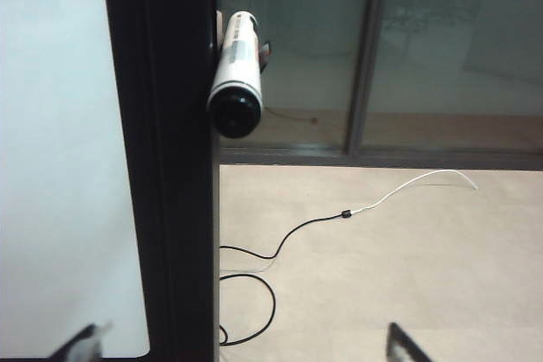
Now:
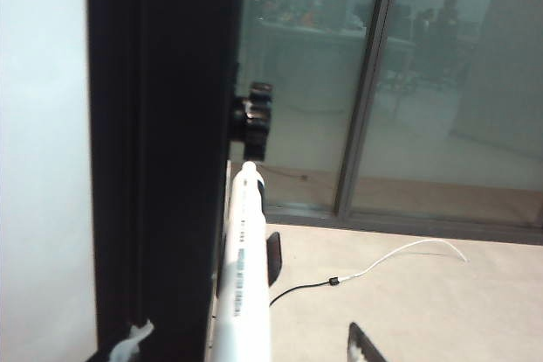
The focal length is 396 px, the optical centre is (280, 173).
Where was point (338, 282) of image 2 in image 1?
[350, 215]
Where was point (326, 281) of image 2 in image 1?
[339, 214]
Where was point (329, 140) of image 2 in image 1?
[336, 77]
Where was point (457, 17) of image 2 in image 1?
out of view
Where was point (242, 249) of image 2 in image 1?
[236, 42]
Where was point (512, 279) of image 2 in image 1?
[524, 204]
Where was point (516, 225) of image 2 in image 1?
[528, 152]
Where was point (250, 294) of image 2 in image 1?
[242, 56]
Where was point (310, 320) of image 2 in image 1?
[325, 249]
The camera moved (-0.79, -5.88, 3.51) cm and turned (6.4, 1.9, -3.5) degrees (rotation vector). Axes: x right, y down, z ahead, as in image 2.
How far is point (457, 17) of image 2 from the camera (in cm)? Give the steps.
In image 1: out of view, so can't triangulate
Depth ≈ 146.7 cm
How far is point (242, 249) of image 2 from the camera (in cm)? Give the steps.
In image 1: (236, 42)
Lens distortion: small
Without the rotation = (236, 42) rotated by (-6.4, -1.9, 3.5) degrees = (231, 86)
Shift in y = 86 - 249 = -163 px
Pixels from centre = 86 - 173 = -87 px
Depth = (focal length * move down - pixels from centre * move ahead) / shift = (396 * (-5.88) - (-87) * 3.51) / (-163) = (-2328.48 - (-305.37)) / (-163) = -2023.11 / (-163) = 12.4 cm
